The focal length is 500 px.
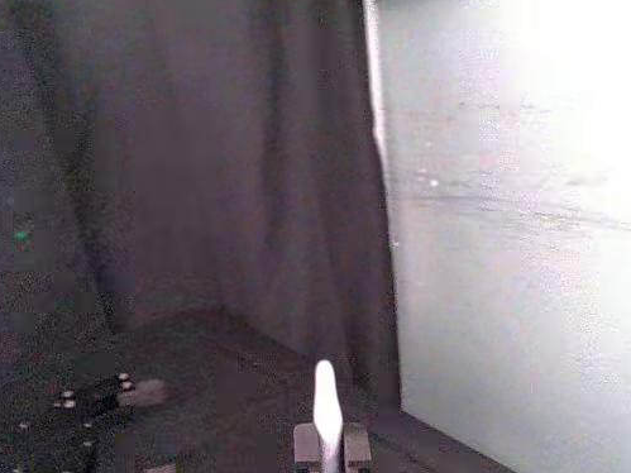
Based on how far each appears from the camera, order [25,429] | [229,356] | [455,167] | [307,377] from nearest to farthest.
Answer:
[25,429]
[307,377]
[229,356]
[455,167]

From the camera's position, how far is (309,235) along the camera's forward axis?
0.865 m

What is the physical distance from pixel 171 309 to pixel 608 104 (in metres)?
0.684

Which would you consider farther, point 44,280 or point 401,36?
point 401,36

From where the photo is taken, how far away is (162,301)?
2.692 ft

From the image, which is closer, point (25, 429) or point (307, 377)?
point (25, 429)

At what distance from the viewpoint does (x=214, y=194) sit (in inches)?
31.92

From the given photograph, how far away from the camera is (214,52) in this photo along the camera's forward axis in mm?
753

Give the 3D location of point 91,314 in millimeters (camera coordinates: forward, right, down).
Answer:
(762, -351, 122)

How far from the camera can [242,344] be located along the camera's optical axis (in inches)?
27.87

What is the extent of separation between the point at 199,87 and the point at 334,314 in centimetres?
45.1

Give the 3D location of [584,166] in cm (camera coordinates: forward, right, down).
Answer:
(61.0, 32.3, -8.4)

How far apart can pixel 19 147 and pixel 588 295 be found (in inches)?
30.47

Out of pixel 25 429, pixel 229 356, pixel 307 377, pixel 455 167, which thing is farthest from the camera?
pixel 455 167

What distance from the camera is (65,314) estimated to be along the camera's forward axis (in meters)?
0.739

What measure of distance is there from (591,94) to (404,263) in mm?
396

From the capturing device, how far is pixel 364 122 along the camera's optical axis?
32.14 inches

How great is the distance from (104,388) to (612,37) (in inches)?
24.32

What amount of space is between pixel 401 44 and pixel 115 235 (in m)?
0.529

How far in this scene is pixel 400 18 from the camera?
765 mm

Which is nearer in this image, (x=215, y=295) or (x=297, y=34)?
(x=297, y=34)

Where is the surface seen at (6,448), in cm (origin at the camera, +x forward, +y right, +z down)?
(31.7, -20.6, 14.1)

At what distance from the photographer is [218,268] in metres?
0.848
